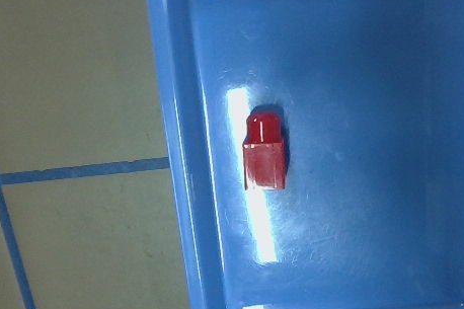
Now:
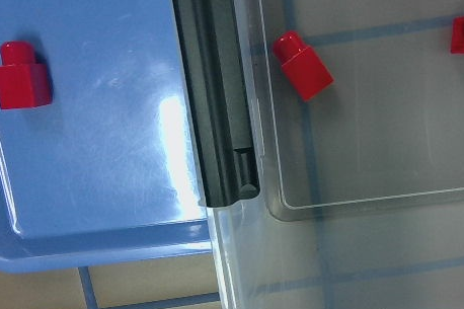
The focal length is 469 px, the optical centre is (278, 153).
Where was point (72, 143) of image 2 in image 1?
[303, 219]
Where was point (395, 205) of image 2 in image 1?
out of view
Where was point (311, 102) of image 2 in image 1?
out of view
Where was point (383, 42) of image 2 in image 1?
out of view
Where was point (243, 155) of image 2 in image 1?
out of view
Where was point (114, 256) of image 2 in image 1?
out of view
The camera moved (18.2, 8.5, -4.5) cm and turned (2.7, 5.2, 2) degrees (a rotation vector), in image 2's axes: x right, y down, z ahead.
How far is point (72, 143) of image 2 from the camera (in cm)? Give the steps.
Same point in image 1: (303, 219)
Lens distortion: small
Corrected for the turn = (303, 219) rotated by (-2.7, -5.2, -2) degrees = (263, 241)
Disparity in x = 263 - 72 = 191 px
Pixels from centre = 263 - 278 = -15 px
Depth = (focal length * move right - pixels from centre * move ahead) / disparity = (469 * 18.2 - (-15) * (-4.5)) / 191 = (8535.8 - 67.5) / 191 = 8468.3 / 191 = 44.3 cm
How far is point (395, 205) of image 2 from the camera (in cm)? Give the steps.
Same point in image 1: out of view, so can't triangulate
Depth by eye: about 46.3 cm
